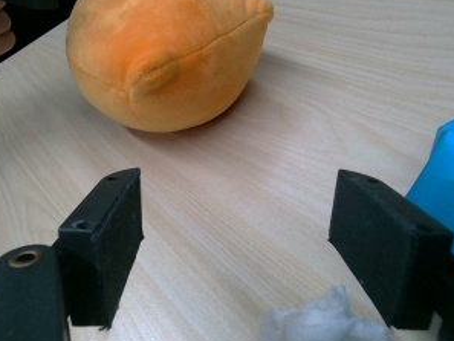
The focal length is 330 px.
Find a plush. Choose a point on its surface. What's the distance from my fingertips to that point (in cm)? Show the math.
Where the fingertips would meet: at (230, 185), depth ≈ 11.2 cm
Plush: at (165, 38), depth ≈ 18.1 cm
Forward = object depth - fingertip depth = 18.1 - 11.2 = 6.9 cm
Right of the fingertips ≈ -3.0 cm
Down from the fingertips ≈ -7.6 cm
Distance = sqrt(forward^2 + right^2 + down^2) = sqrt(6.9^2 + (-3.0)^2 + (-7.6)^2) = 10.7 cm
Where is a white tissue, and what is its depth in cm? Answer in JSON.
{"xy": [314, 326], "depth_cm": 10.4}
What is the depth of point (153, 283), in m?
0.18
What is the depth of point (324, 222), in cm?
16.9
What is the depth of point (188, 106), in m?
0.20
